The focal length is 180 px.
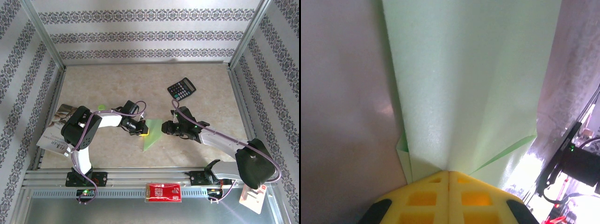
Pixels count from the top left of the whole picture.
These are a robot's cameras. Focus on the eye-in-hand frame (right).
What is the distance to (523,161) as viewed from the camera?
0.640ft

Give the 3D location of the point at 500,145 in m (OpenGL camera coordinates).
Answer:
(0.037, -0.023, -0.129)

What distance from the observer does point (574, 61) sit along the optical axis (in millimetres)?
205

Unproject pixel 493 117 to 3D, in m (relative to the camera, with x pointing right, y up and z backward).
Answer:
(0.027, -0.002, -0.106)

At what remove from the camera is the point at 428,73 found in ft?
0.204

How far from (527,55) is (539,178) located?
27.5 cm

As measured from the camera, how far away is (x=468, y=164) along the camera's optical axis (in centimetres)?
10.4

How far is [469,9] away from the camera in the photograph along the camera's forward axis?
6.5cm

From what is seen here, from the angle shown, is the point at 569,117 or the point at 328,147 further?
the point at 569,117

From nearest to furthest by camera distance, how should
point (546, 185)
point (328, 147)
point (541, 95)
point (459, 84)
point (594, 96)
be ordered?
point (328, 147), point (459, 84), point (541, 95), point (546, 185), point (594, 96)

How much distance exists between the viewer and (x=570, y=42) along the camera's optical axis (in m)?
0.170

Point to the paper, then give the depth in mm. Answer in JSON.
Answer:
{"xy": [469, 79], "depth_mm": 79}

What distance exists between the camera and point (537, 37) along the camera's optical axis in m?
0.111

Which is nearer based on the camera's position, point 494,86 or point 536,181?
point 494,86

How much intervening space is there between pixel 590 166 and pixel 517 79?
1.105ft

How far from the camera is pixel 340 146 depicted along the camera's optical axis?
0.165ft

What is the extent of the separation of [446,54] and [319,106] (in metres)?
0.042

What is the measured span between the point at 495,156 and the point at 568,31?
0.405 ft
